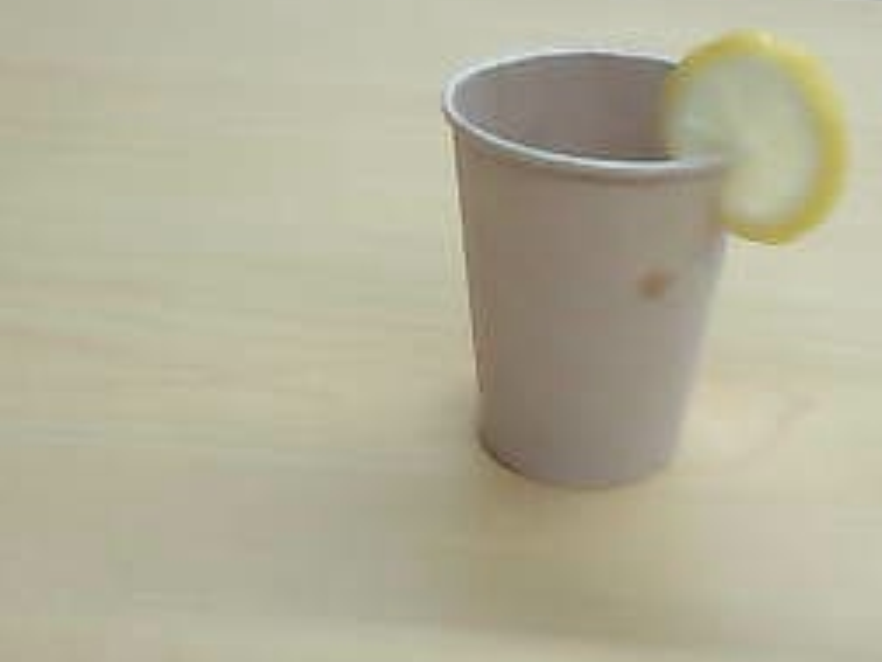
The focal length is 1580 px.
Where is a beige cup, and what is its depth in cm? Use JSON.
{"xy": [596, 236], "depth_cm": 35.7}
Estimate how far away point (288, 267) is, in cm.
49.2
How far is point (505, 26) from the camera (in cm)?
70.0
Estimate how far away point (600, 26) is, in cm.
70.9
